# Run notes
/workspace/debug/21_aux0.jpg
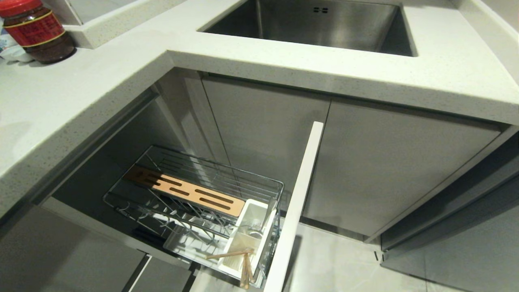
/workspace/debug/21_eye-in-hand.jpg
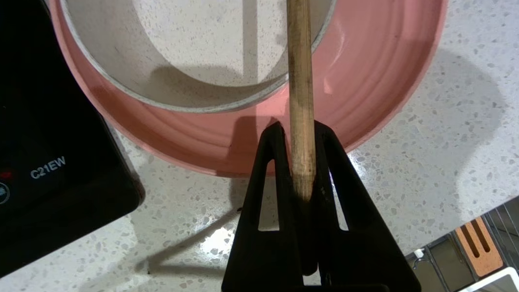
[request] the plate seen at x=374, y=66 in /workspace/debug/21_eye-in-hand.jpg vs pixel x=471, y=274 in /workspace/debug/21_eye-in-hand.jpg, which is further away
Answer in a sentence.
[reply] The farther one is pixel x=471, y=274 in /workspace/debug/21_eye-in-hand.jpg.
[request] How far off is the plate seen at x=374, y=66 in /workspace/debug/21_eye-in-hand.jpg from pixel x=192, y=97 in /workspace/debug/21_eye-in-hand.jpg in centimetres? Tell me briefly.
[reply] About 10.5 centimeters.
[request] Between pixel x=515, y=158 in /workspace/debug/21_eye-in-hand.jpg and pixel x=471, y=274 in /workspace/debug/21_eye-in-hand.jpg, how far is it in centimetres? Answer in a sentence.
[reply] They're about 37.9 centimeters apart.
